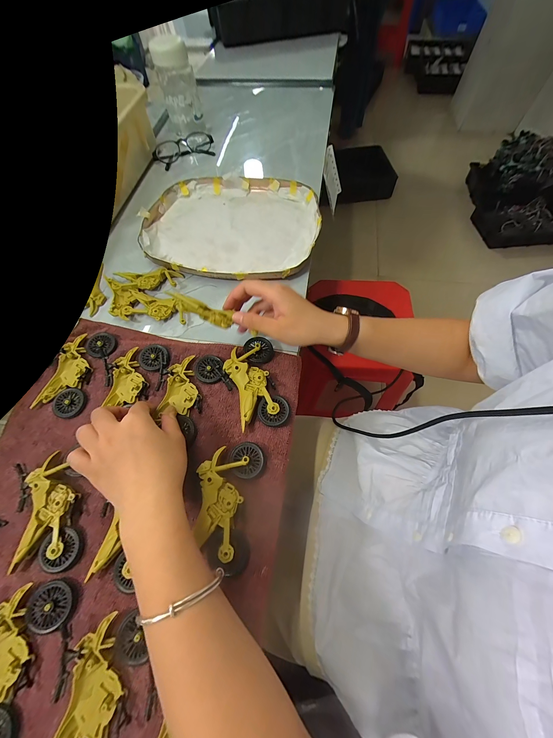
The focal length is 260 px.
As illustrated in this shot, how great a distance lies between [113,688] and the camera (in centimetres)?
20.8

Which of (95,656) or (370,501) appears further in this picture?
(370,501)

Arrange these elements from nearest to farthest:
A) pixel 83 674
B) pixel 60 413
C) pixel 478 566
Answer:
pixel 478 566 → pixel 83 674 → pixel 60 413

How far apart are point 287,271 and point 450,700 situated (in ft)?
1.425

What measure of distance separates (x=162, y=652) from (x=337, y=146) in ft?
7.590

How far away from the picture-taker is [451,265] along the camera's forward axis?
1.474 metres

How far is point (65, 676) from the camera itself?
0.206 m

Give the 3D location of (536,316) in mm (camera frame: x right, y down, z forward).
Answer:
(218, -44, 216)

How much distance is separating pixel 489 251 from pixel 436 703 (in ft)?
6.405

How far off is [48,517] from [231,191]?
547 mm

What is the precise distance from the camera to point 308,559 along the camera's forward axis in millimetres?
364

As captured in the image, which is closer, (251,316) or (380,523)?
(251,316)

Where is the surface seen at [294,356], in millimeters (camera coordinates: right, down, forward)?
(24, -16, 343)

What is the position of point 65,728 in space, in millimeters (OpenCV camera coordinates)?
(-163, 278, 199)

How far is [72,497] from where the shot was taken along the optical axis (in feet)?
0.863

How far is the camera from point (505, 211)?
1495 mm

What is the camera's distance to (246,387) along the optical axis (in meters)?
0.306

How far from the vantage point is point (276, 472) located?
280mm

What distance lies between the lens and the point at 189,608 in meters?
0.170

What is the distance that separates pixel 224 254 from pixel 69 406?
306 mm

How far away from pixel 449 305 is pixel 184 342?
1.739 metres

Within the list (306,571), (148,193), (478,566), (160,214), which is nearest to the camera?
(478,566)

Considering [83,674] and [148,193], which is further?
[148,193]
